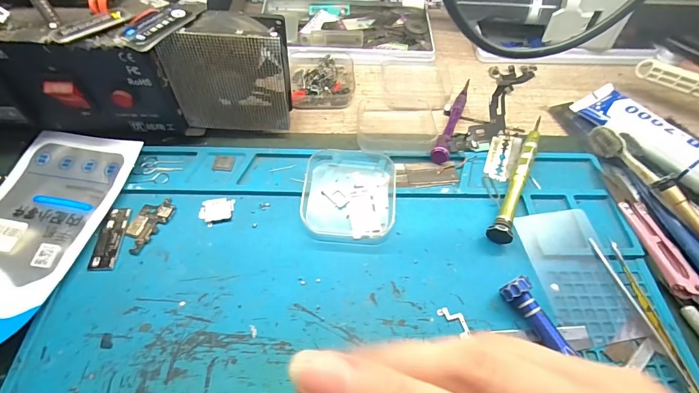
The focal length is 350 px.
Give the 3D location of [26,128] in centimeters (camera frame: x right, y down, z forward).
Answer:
(-24.3, -5.1, 26.5)

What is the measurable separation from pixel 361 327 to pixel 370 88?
0.704ft

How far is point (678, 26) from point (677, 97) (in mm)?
217

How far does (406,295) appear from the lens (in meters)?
0.219

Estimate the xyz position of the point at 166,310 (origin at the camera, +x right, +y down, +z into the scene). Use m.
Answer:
(-0.108, 0.068, 0.209)

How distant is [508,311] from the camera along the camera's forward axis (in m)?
0.214

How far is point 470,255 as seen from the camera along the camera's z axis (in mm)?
235

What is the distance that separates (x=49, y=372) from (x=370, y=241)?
0.191 m

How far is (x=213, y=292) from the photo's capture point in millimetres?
215

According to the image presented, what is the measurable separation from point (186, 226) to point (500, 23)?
37.0cm

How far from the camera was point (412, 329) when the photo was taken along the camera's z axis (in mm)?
208

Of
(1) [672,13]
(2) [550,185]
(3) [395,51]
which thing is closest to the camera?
(2) [550,185]

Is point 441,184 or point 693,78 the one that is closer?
point 441,184

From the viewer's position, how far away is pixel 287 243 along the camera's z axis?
234 mm

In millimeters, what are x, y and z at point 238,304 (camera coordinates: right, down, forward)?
(-67, 65, 212)

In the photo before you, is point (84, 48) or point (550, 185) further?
point (550, 185)

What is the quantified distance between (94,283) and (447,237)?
225mm

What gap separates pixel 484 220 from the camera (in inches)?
9.79

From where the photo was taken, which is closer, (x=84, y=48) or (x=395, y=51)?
(x=84, y=48)

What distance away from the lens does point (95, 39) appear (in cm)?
20.8

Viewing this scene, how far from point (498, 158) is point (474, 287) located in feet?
0.357

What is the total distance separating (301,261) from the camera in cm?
22.8

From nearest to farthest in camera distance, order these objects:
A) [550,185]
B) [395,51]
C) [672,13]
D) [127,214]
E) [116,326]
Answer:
[116,326] → [127,214] → [550,185] → [395,51] → [672,13]
